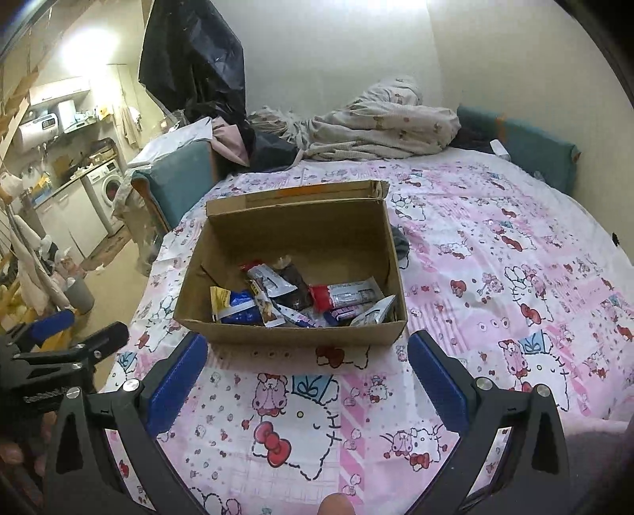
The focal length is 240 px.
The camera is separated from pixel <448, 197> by fifty-eight centimetres.
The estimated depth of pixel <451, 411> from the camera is six centimetres.
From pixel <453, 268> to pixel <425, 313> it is eleven centimetres.
